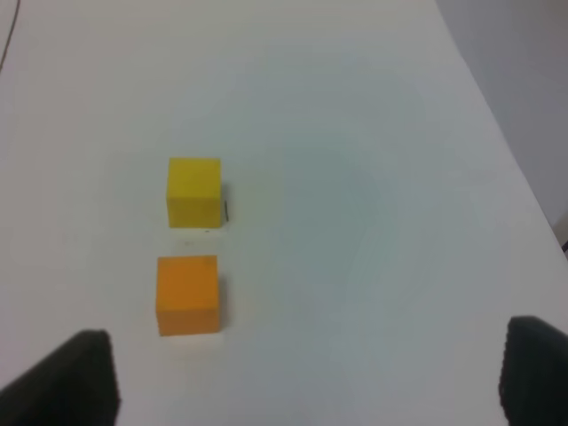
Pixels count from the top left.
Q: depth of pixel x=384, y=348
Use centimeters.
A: 39.4
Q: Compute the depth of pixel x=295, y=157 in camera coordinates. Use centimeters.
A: 49.9
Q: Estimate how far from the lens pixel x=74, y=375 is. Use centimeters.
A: 9.9
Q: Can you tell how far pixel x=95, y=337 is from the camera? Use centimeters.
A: 11.1
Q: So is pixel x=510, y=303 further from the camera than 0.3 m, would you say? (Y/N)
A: Y
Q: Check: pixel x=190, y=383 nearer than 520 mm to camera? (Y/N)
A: Y
